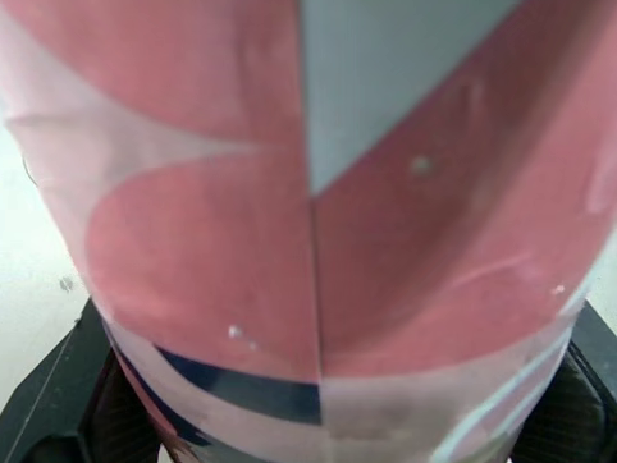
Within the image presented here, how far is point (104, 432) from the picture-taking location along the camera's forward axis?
0.206 ft

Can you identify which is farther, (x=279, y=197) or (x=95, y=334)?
(x=95, y=334)

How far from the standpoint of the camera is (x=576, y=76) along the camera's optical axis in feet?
0.17

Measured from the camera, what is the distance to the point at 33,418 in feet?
0.20

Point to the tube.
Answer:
(315, 178)

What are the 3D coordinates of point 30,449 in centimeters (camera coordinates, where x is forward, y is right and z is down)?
(5.8, -3.3, 2.6)

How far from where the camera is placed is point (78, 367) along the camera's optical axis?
0.07 meters

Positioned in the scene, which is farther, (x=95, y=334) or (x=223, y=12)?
(x=95, y=334)

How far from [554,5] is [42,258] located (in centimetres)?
12.4

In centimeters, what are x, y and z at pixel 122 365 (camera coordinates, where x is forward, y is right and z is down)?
(6.5, -2.5, 1.8)

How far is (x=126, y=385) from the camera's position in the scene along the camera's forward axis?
0.07 metres

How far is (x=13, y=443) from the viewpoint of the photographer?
0.06 metres

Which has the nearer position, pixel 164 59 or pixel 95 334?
pixel 164 59

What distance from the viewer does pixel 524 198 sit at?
0.05 meters

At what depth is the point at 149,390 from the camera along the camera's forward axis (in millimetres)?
62

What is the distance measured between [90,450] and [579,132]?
68 millimetres

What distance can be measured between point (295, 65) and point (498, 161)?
22 mm

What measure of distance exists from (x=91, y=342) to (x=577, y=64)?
0.222 feet
